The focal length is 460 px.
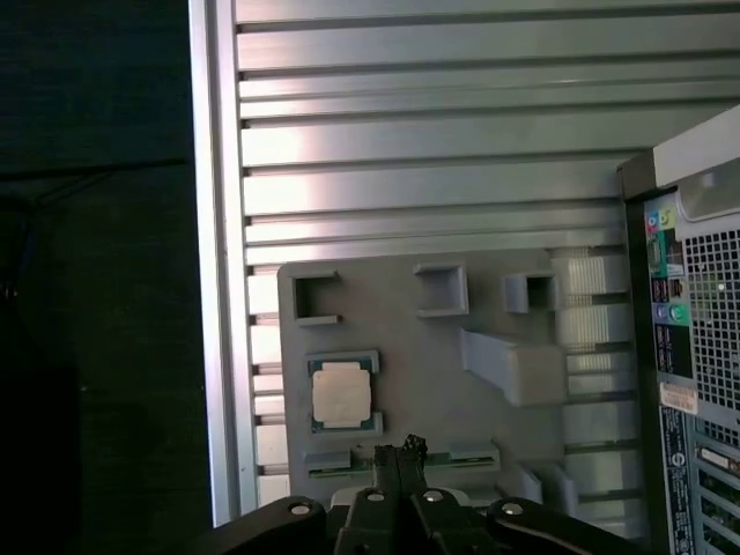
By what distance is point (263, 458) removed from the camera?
0.363m

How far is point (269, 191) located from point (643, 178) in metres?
0.284

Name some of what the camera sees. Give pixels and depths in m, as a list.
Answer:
- memory stick (359,467): 0.345 m

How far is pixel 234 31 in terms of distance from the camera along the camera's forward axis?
37.4cm

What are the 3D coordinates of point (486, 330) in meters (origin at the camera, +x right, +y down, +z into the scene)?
(0.093, 0.037, 0.364)

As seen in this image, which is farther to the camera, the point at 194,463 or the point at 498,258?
the point at 194,463

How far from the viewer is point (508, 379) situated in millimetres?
228

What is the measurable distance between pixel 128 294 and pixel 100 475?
0.476 meters

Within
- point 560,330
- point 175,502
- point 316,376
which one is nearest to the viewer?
point 316,376

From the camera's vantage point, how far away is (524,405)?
0.223 m

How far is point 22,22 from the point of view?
48.23 inches

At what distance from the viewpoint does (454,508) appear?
0.110 meters

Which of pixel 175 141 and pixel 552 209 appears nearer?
pixel 552 209

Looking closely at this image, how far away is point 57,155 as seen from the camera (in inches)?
47.65

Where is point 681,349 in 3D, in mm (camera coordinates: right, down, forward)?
(224, 47, 325)

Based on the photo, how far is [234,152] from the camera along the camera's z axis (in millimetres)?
370

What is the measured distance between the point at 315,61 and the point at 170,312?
981mm

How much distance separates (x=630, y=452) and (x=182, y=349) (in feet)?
3.537
